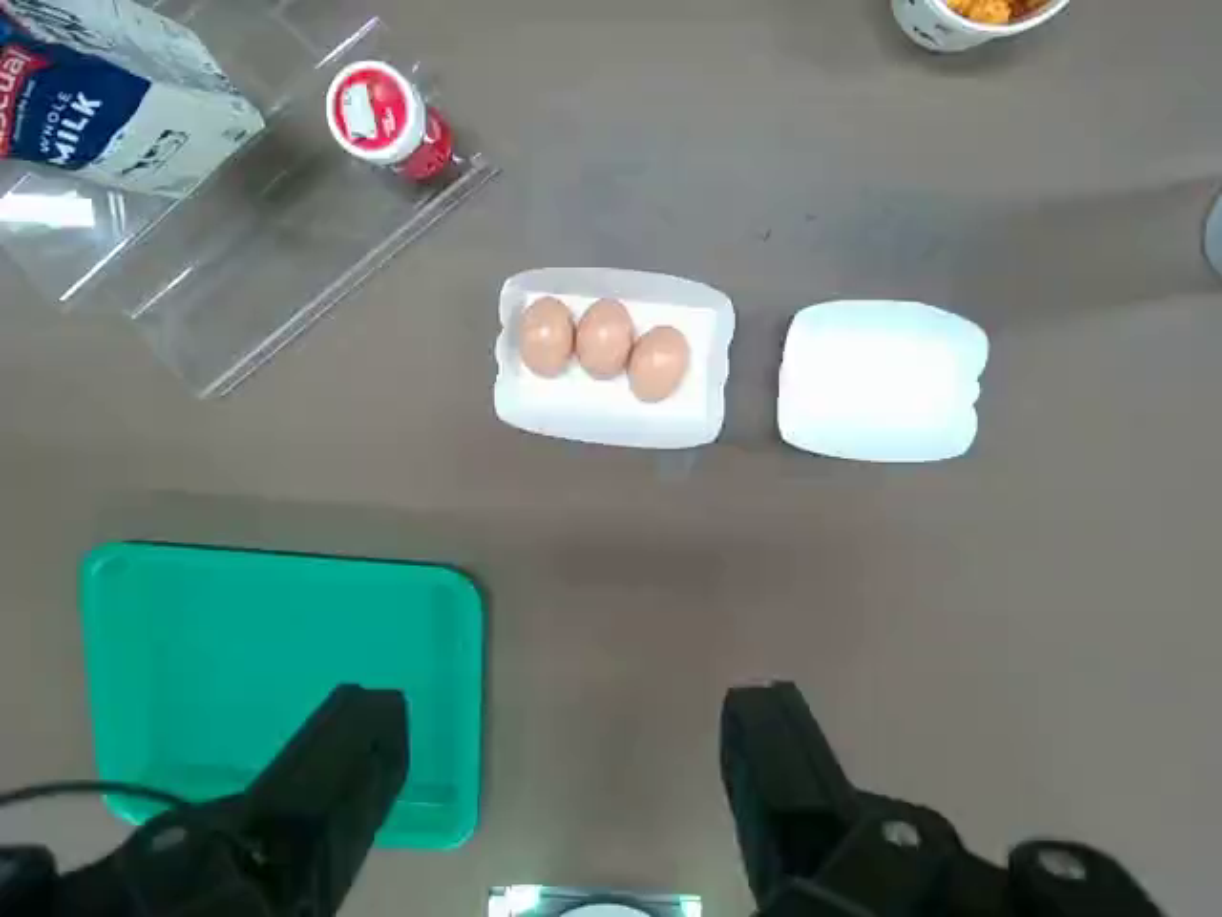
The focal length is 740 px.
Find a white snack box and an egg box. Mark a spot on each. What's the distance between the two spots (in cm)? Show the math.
White snack box: at (881, 373), depth ≈ 53.9 cm
Egg box: at (575, 405), depth ≈ 55.9 cm
Gap in the image plane ≈ 22.5 cm
Depth gap = 55.9 − 53.9 = 2.0 cm
Straight-line distance = √(gap in the image plane² + depth gap²) = √(22.5² + 2.0²) = 22.6 cm
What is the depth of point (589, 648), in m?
0.626
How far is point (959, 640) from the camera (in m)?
0.614
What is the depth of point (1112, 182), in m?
0.532
